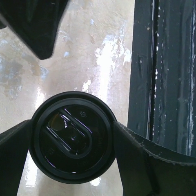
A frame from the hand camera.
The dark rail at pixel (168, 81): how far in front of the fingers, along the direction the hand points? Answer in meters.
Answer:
Roughly 0.12 meters.
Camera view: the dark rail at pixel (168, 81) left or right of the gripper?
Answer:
Right.
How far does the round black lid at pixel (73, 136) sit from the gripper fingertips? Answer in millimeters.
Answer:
Roughly 11 millimeters.
